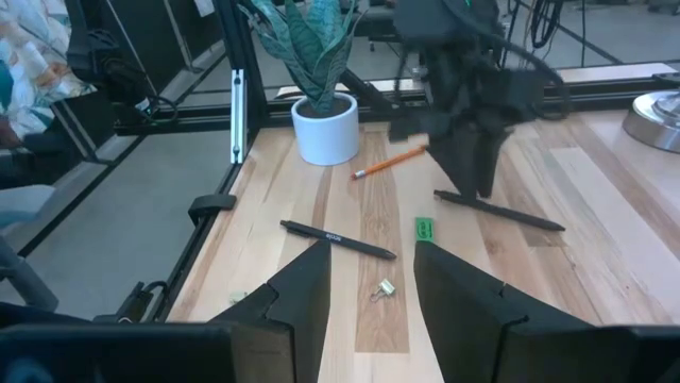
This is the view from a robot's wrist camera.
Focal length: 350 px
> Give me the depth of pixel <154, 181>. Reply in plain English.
Its depth is about 2.04 meters.
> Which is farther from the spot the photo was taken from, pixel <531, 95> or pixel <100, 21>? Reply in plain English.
Pixel <100, 21> lies farther out.
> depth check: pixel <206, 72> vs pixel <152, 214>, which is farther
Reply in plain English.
Pixel <206, 72> is more distant.
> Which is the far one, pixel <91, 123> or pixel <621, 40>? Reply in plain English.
Pixel <621, 40>.
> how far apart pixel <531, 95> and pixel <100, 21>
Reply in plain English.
~0.63 meters
